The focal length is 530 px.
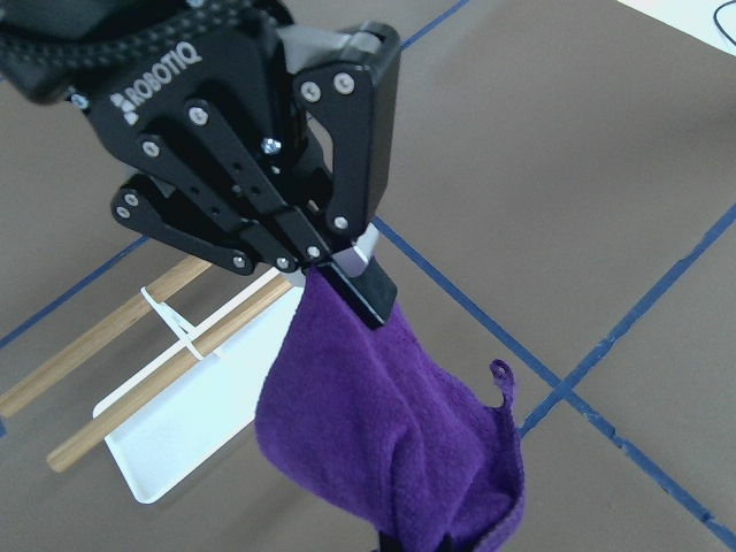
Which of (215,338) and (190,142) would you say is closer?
(190,142)

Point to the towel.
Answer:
[391, 461]

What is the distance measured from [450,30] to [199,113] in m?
0.584

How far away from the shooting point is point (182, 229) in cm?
18.6

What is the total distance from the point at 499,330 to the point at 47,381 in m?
0.375

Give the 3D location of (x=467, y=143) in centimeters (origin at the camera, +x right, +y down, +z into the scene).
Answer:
(10.5, -14.0, 56.8)

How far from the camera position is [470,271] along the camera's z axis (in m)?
0.496

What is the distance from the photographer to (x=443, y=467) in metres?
0.172

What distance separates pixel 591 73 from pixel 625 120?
0.247 feet

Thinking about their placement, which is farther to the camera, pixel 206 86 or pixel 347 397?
pixel 347 397

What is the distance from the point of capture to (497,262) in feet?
1.626

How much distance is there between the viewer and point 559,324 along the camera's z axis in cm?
45.8

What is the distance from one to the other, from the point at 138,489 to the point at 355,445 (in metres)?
0.362

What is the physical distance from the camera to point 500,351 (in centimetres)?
45.6

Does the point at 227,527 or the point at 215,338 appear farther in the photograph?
the point at 227,527

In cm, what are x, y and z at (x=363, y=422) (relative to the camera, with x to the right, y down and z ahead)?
(-0.2, 4.8, 17.3)

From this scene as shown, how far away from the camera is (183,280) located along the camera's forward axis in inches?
17.38

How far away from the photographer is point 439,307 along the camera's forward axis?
48.4cm
